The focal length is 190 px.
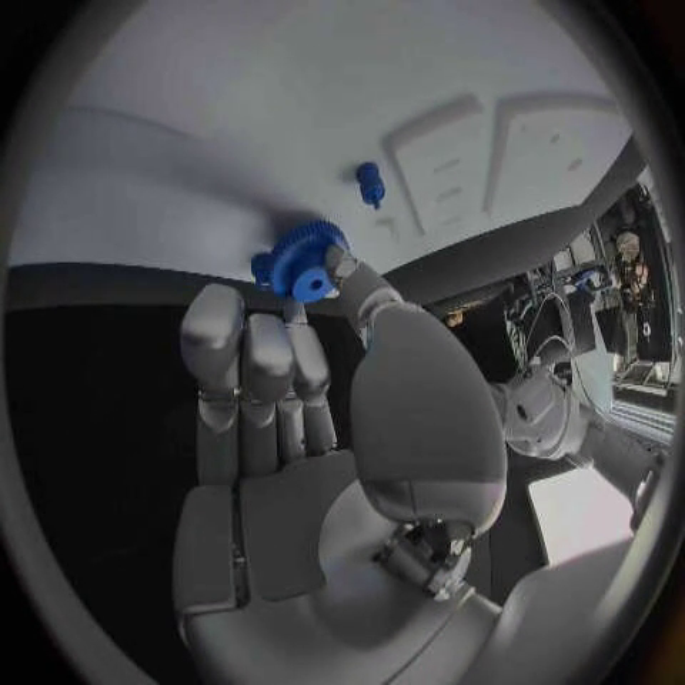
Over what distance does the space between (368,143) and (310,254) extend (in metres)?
0.067

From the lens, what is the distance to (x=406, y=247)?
0.191m

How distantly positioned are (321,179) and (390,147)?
0.130 feet

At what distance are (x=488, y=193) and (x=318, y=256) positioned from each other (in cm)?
14.1

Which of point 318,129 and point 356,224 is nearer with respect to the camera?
point 318,129

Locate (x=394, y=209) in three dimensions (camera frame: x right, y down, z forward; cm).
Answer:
(4.4, -8.0, 12.8)

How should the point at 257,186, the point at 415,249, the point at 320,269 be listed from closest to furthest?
the point at 257,186 < the point at 320,269 < the point at 415,249

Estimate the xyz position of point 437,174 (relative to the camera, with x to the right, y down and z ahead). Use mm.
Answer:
(60, -80, 90)

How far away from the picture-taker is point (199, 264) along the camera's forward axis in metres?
0.128

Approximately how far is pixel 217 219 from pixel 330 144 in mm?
75

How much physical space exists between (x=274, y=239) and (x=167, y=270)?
0.321 feet

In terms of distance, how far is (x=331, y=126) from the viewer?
65 millimetres

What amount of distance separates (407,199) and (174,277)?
201mm

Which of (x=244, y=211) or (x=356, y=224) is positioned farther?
(x=356, y=224)

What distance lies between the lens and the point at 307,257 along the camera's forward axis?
0.403ft

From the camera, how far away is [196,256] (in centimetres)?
11.7

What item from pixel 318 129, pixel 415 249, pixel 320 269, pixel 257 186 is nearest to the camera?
pixel 318 129

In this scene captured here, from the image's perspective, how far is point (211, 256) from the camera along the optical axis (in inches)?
4.90

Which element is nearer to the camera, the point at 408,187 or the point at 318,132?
the point at 318,132

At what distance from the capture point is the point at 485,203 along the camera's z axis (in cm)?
11.7

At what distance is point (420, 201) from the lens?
112 mm

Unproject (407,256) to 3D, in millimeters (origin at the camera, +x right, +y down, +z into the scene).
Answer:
(85, -82, 212)

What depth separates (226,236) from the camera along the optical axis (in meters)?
0.111
